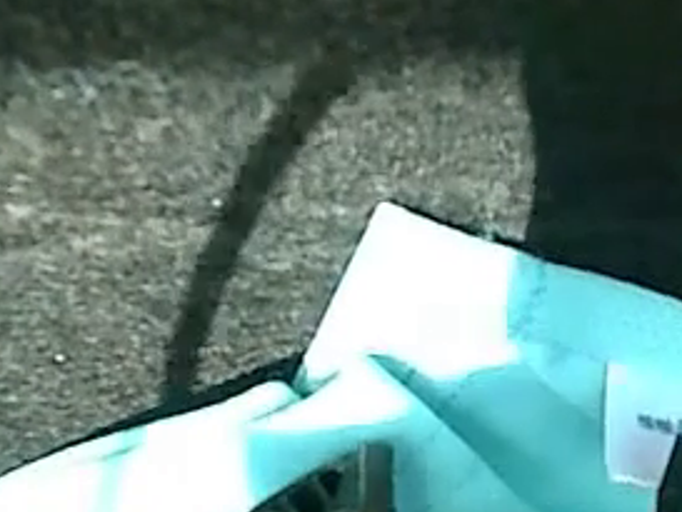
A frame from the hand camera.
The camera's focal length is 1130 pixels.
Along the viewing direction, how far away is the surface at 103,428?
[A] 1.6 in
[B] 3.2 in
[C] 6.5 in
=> C
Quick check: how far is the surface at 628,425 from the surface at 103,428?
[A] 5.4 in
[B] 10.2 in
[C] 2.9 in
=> C
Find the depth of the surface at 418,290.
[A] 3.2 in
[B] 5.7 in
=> B
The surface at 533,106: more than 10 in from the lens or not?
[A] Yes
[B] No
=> B
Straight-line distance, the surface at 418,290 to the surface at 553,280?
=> 0.7 in
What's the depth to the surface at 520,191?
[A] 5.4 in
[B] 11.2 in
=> A
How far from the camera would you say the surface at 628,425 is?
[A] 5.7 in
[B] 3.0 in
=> A
